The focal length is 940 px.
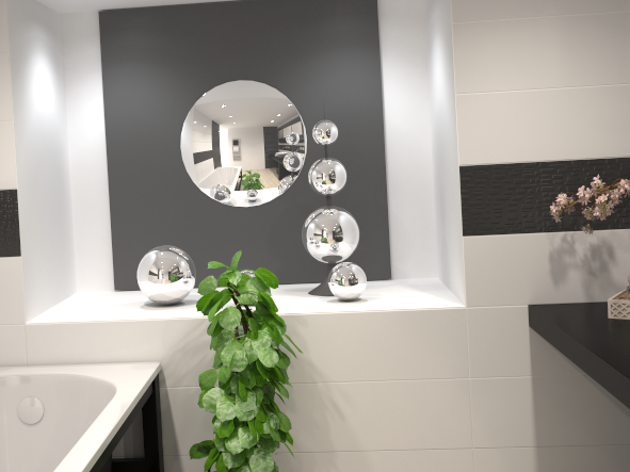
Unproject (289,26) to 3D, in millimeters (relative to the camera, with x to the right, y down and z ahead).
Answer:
(-122, -1015, 4527)

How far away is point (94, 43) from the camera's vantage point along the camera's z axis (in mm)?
4556

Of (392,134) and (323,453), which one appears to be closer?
(323,453)

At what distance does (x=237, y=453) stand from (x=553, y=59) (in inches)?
75.6

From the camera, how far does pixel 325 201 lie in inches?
181

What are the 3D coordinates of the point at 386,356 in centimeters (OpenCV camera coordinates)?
(28, 48, 384)

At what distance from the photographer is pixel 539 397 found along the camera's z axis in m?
3.86

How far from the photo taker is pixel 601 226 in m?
3.79

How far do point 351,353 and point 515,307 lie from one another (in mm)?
666

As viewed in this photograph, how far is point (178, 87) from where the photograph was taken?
14.9 feet

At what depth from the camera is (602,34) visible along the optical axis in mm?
3725

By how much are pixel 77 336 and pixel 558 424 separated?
1.94 m

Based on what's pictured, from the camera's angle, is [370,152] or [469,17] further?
[370,152]

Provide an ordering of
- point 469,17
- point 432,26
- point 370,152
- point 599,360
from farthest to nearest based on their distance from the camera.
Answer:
point 370,152
point 432,26
point 469,17
point 599,360

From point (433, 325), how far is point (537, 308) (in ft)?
1.32

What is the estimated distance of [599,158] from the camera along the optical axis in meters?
3.77

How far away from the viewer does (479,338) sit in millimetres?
3833

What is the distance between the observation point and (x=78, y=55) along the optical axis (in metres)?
4.56

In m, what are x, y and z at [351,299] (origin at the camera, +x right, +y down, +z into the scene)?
(0.15, 0.27, 4.05)

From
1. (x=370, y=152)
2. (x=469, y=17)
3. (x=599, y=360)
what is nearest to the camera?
(x=599, y=360)

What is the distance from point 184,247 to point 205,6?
46.6 inches

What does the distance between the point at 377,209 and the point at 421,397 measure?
108cm

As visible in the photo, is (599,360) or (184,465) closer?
(599,360)
